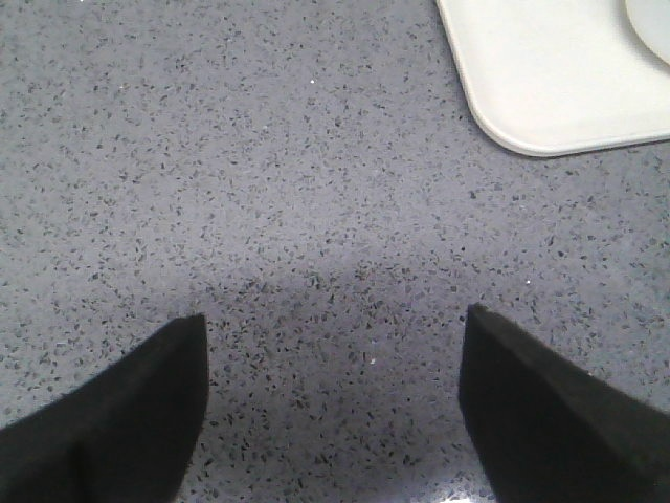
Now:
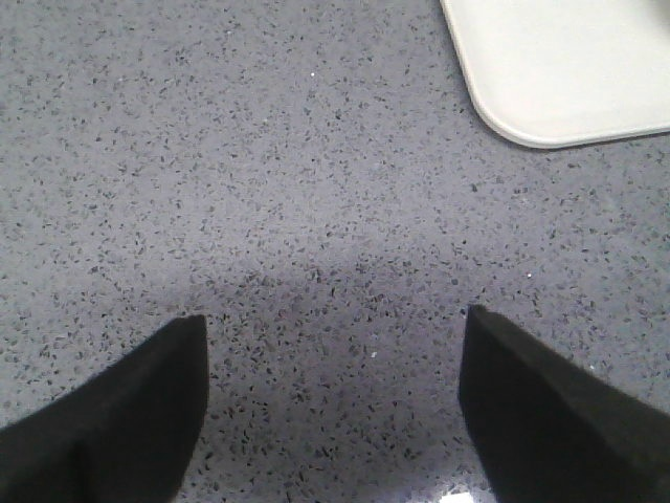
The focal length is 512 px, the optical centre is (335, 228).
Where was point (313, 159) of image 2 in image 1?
[312, 166]
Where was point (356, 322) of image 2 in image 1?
[355, 328]
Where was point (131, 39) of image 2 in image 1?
[132, 47]
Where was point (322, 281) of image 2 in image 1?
[322, 288]
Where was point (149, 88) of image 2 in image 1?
[149, 96]
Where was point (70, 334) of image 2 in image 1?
[71, 341]
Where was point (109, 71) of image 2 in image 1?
[110, 79]
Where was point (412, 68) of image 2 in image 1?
[411, 76]
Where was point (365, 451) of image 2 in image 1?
[365, 457]
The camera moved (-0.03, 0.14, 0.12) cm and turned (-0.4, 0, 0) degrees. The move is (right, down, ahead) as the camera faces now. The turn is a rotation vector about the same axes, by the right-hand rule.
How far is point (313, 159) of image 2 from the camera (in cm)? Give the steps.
Match in image 1: (312, 166)
Lens distortion: small
Corrected for the turn = (312, 166) rotated by (0.4, 0, 0) degrees = (312, 162)
Disparity in y = 162 - 159 = 3 px, too small to triangulate
Estimated depth ≈ 24.6 cm
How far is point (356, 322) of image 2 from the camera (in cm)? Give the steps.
Match in image 1: (355, 328)
Lens distortion: small
Corrected for the turn = (355, 328) rotated by (0.4, 0, 0) degrees = (355, 324)
Disparity in y = 324 - 322 = 2 px, too small to triangulate
Estimated depth ≈ 21.9 cm
